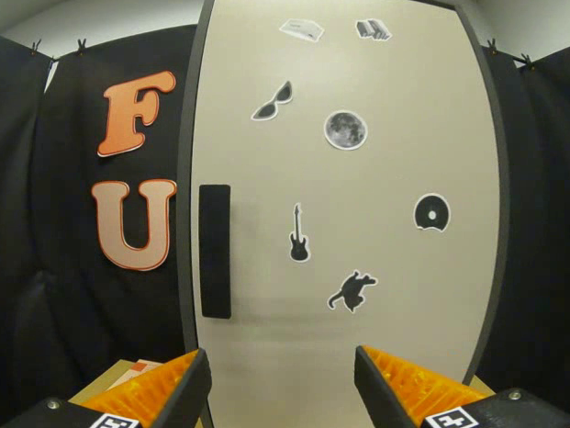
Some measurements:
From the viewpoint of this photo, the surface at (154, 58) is 918 millimeters away.
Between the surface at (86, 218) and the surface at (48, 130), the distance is 457 millimeters.
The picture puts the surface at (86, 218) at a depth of 910 millimeters.
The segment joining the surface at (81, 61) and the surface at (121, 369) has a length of 1336 millimeters.
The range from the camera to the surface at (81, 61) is 915 millimeters.
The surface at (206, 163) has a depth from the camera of 329 millimeters.
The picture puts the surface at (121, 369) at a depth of 521 millimeters.
